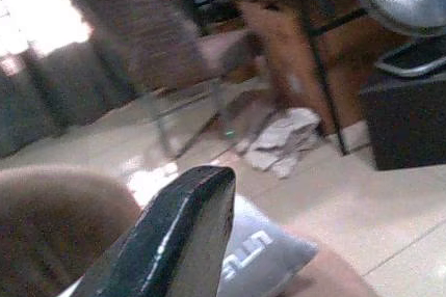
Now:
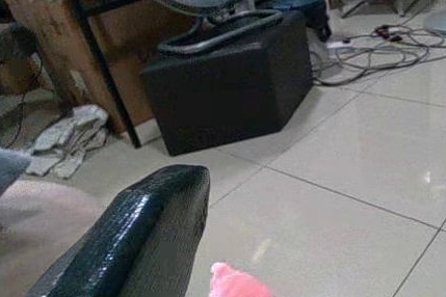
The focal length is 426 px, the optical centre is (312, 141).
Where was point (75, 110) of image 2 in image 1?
[291, 110]
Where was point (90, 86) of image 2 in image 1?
[307, 91]
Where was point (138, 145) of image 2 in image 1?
[345, 152]
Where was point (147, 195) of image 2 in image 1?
on the gripper
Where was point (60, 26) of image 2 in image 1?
[286, 37]
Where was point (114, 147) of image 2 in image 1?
[323, 151]
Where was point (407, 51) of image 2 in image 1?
out of view
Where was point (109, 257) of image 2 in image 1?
on the gripper
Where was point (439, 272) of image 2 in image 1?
out of view
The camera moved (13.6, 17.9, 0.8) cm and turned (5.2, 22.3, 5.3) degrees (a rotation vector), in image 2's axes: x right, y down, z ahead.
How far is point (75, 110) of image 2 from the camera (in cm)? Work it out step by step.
Same point in image 1: (291, 110)
Lens distortion: small
Corrected for the turn = (291, 110) rotated by (-5.2, -22.3, -5.3) degrees = (111, 159)
Parallax in y = 159 - 110 = 49 px
Pixels from centre = 159 - 141 = 18 px
Depth = (focal length * move down - pixels from centre * move ahead) / parallax = (426 * 17.9 - 18 * 0.8) / 49 = (7625.4 - 14.4) / 49 = 7611 / 49 = 155.3 cm
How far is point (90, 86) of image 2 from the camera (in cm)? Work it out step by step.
Same point in image 1: (307, 91)
Lens distortion: small
Corrected for the turn = (307, 91) rotated by (-5.2, -22.3, -5.3) degrees = (129, 137)
Parallax in y = 137 - 86 = 51 px
Pixels from centre = 137 - 141 = -4 px
Depth = (focal length * move down - pixels from centre * move ahead) / parallax = (426 * 17.9 - (-4) * 0.8) / 51 = (7625.4 - (-3.2)) / 51 = 7628.6 / 51 = 149.6 cm
